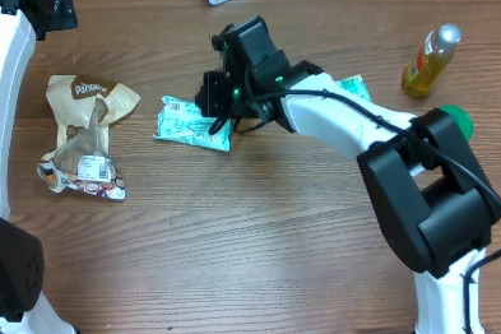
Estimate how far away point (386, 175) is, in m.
0.50
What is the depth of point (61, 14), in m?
0.69
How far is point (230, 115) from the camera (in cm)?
85.5
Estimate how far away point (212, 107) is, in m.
0.84
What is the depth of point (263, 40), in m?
0.74
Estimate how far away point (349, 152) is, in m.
0.59
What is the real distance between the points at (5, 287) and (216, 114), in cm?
44.5
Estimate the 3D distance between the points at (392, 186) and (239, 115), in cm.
38.8
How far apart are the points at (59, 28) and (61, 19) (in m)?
0.01
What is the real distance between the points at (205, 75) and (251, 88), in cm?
8.5
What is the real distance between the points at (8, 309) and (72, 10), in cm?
38.1
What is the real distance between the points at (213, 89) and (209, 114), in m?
0.04
